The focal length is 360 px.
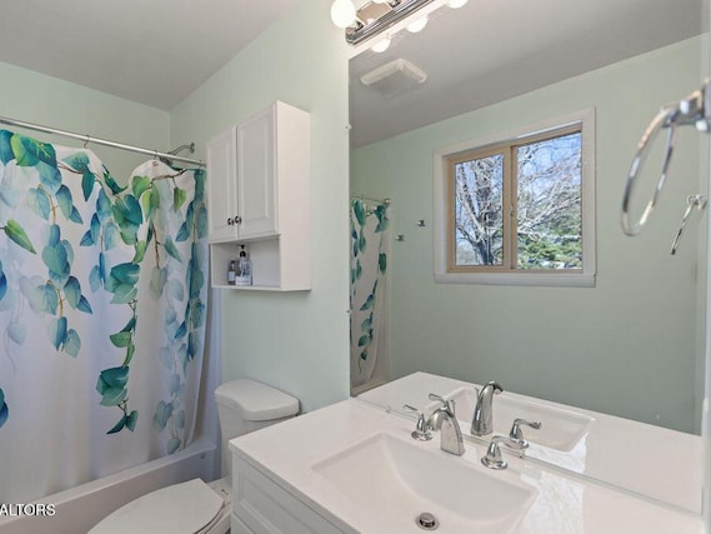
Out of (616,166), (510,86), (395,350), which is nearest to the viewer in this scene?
(616,166)

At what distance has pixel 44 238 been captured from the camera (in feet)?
4.55

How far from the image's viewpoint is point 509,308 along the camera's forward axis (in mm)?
944

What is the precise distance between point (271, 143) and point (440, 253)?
74 centimetres

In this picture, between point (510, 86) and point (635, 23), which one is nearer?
point (635, 23)

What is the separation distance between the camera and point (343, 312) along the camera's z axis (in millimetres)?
1304

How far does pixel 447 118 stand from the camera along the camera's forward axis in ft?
3.43

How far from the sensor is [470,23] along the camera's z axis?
40.3 inches

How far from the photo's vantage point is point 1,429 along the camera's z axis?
1321 millimetres

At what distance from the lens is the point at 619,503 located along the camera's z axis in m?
0.72

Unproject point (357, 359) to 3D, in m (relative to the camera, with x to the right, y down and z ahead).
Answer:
(0.01, 0.33, 1.27)

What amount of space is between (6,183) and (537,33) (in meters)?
1.83

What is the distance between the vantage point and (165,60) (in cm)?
178

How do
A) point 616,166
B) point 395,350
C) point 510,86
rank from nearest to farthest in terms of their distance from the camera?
1. point 616,166
2. point 510,86
3. point 395,350

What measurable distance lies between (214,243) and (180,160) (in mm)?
525

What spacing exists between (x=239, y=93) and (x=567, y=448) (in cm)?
189

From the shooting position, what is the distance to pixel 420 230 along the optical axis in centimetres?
110

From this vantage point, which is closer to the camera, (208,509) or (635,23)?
(635,23)

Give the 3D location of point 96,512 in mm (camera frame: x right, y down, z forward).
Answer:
(-1096, 1037, 1470)

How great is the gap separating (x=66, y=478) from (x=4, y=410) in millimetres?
398

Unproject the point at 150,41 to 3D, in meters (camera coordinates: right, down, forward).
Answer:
(-0.95, -1.04, 1.62)

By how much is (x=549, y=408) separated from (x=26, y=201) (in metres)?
1.91
